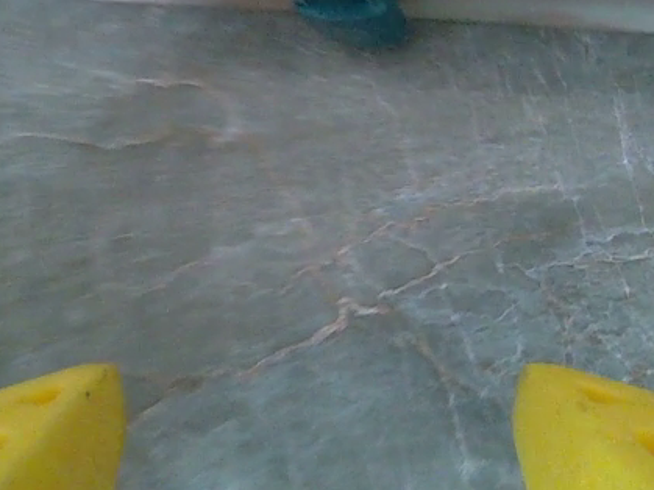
The gripper needs to line up with the tiny blue-bodied padlock at pixel 347,7; what side-to-side move does that take, in inches? -> Right: 0.3 inches
In the image, to point at the tiny blue-bodied padlock at pixel 347,7, up or down for the end effector? -> Up
How far forward of the tool tip is the tiny blue-bodied padlock at pixel 347,7, along the tool axis, in inches? -> 3.3 inches
